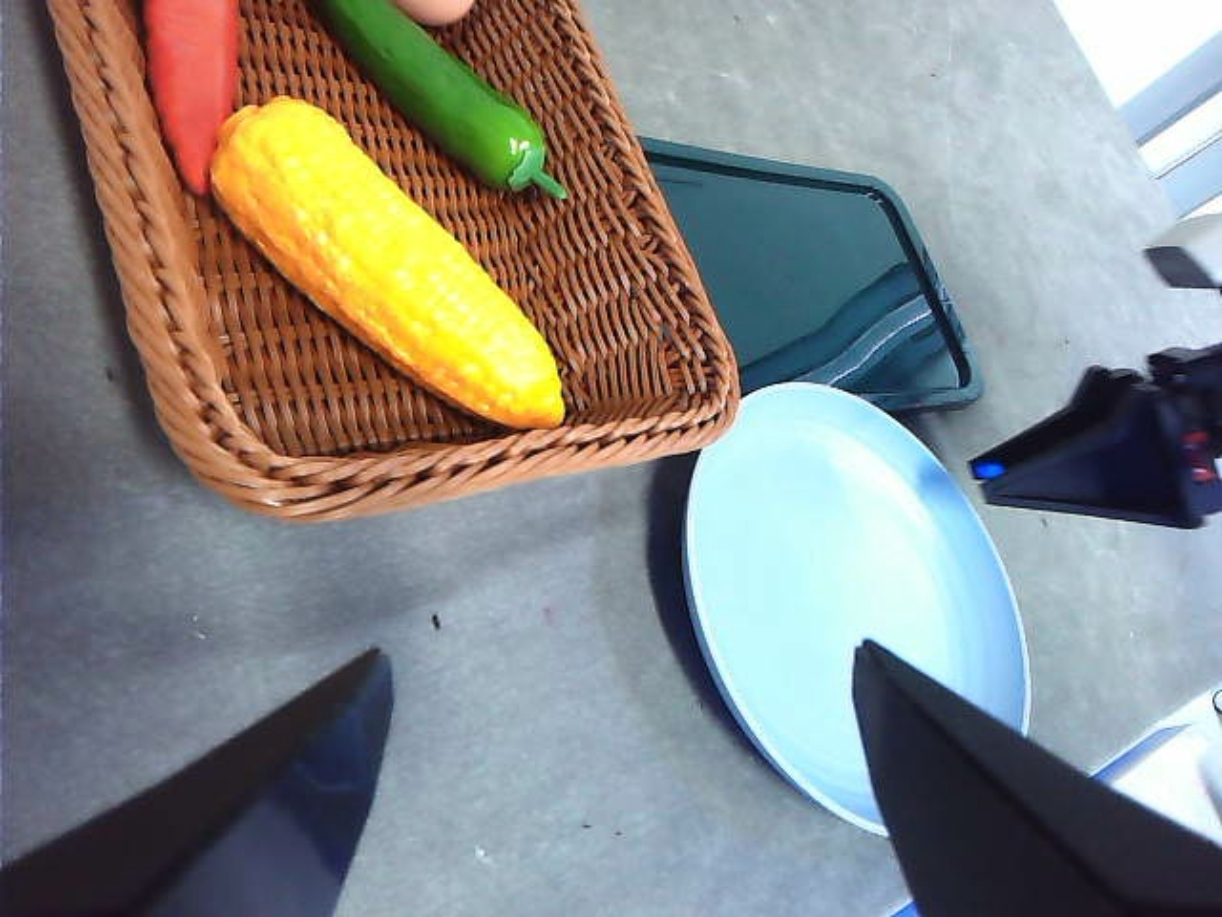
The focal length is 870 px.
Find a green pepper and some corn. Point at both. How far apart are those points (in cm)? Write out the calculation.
Green pepper: pixel (440, 94), depth ≈ 34.2 cm
Corn: pixel (337, 228), depth ≈ 27.0 cm
Offset in the image plane ≈ 7.3 cm
Depth offset = 34.2 - 27.0 = 7.2 cm
Distance = √(offset in the image plane² + depth offset²) = √(7.3² + 7.2²) = 10.3 cm
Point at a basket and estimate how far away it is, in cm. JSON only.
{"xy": [287, 415], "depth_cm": 28.1}
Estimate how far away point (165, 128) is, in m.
0.276
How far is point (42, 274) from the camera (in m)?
0.270
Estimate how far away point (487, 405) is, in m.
0.292
